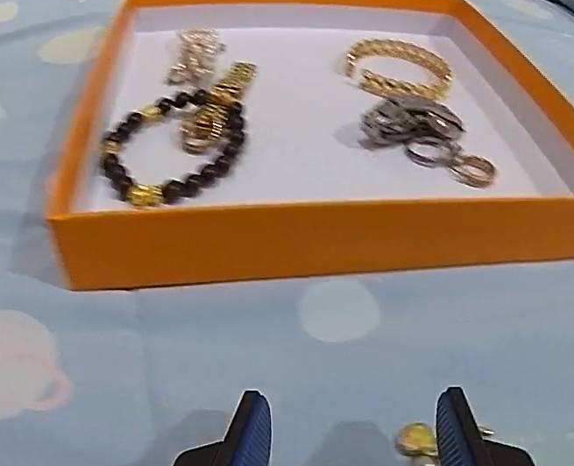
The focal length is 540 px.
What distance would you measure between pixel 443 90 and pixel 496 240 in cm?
12.1

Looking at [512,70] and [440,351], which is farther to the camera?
[512,70]

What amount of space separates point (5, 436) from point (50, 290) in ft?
0.17

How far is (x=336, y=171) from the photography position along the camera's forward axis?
8.46 inches

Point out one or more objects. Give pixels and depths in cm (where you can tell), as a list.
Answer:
- pearl [410, 443]: 13.2 cm
- orange box [351, 242]: 16.2 cm
- black bead bracelet [167, 154]
- gold chain bracelet [400, 67]

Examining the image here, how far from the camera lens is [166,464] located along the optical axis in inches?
4.92

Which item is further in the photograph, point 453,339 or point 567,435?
point 453,339

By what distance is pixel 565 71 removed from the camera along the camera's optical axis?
1.052ft

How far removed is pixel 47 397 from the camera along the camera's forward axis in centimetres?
13.5

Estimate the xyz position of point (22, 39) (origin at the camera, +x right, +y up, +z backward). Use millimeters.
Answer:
(-167, 120, -292)

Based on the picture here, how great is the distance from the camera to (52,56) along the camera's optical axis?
0.28 metres

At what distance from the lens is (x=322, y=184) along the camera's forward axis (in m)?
0.21

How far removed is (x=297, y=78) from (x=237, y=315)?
5.96 inches

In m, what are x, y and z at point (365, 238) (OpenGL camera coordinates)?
(0.024, -0.002, -0.162)

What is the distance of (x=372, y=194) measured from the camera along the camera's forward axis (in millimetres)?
206

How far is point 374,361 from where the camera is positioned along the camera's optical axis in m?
0.15

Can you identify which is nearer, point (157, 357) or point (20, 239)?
point (157, 357)

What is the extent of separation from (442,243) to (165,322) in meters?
0.09
